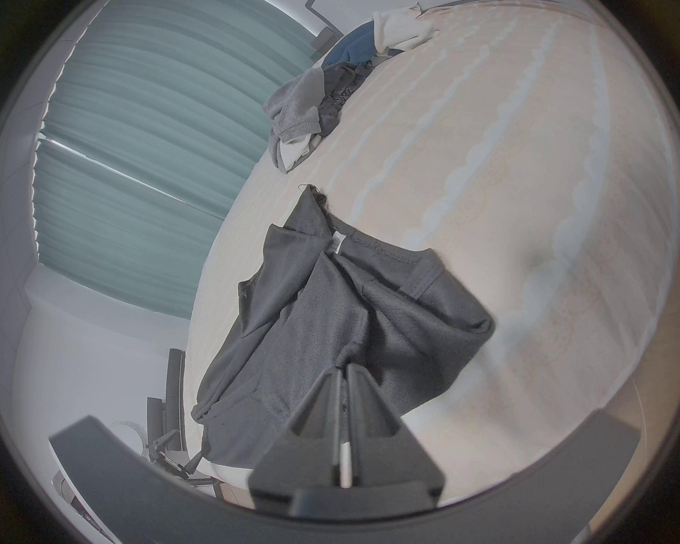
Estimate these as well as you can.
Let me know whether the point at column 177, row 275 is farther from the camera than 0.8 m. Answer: yes
